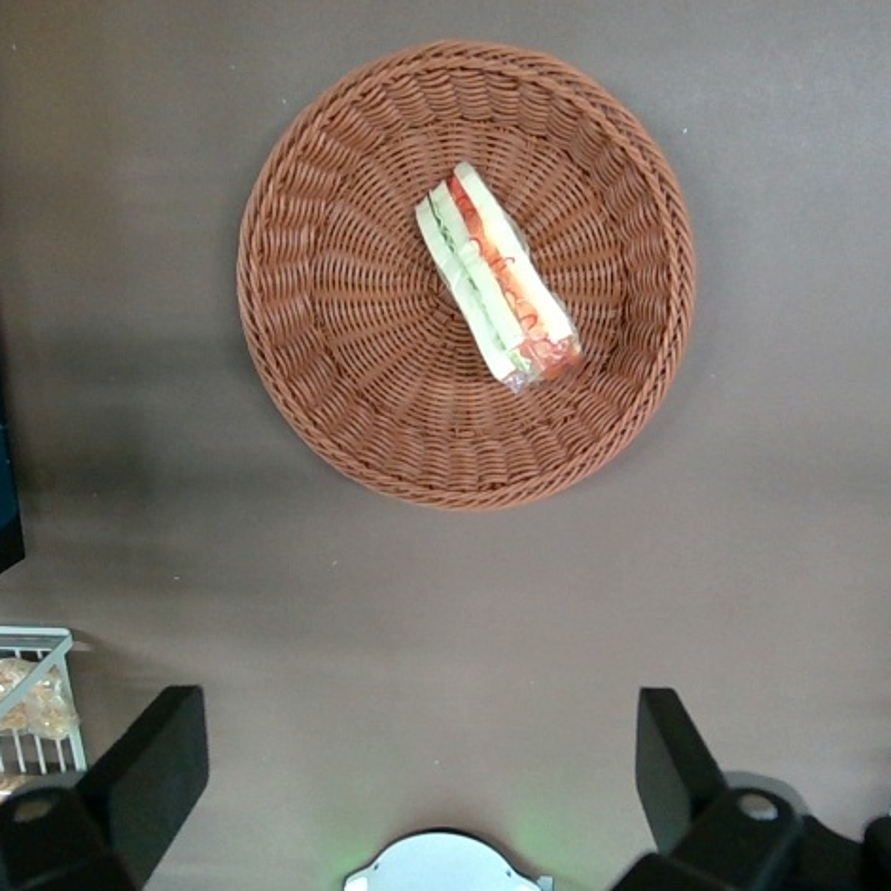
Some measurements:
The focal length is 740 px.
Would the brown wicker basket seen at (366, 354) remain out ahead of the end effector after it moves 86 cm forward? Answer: no
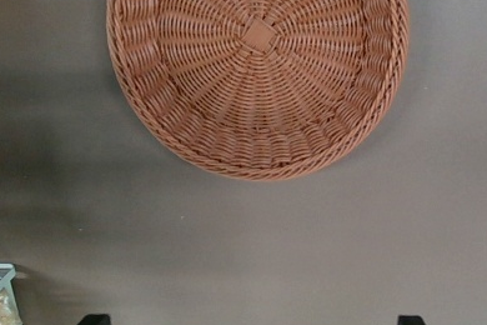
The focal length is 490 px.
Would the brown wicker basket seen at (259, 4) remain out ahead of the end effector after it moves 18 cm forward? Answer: yes
